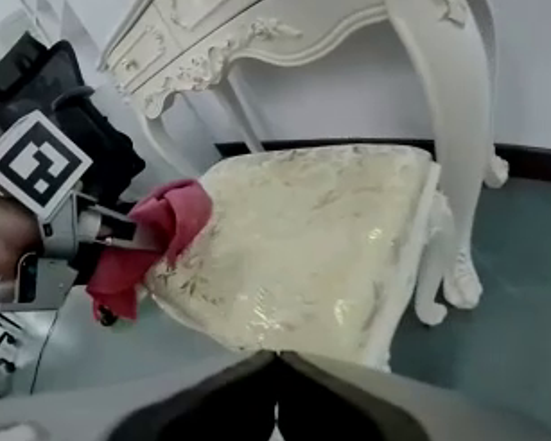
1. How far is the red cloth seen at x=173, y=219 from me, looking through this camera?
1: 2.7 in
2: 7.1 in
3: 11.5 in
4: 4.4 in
3: 11.5 in
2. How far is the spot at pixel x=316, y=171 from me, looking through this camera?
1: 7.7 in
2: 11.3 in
2: 11.3 in
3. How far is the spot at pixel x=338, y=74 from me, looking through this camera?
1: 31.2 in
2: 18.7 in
1: 31.2 in
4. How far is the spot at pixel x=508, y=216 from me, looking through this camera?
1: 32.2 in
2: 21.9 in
2: 21.9 in
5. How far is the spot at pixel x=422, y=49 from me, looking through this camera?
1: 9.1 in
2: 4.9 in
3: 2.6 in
1: 9.1 in
